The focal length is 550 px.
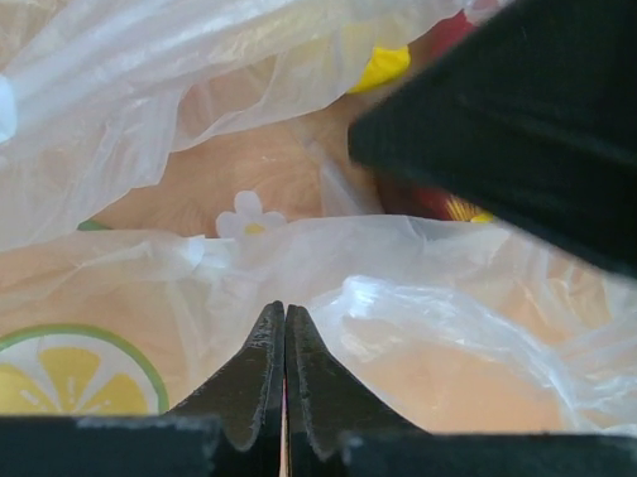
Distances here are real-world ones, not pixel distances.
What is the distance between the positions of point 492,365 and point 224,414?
0.537 ft

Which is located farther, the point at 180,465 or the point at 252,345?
the point at 252,345

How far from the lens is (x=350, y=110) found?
11.96 inches

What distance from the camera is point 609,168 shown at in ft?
0.36

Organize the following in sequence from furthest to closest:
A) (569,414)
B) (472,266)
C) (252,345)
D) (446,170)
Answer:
(472,266) > (569,414) > (446,170) > (252,345)

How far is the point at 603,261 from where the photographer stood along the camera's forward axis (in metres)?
0.11

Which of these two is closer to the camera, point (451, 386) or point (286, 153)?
point (451, 386)

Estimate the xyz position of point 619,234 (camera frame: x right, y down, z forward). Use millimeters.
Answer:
(60, -1, 112)

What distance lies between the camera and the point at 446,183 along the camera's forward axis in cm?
13.3

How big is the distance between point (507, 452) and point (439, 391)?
0.669 feet

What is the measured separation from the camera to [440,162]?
0.13 metres

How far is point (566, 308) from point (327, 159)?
0.450ft

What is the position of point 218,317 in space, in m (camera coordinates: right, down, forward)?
(-0.037, 0.029, 0.197)

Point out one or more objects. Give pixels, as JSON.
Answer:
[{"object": "yellow fruit", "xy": [379, 67]}]

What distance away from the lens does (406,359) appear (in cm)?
22.0

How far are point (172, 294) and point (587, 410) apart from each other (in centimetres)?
15.9

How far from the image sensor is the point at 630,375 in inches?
8.05

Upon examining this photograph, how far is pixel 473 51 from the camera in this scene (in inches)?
4.55
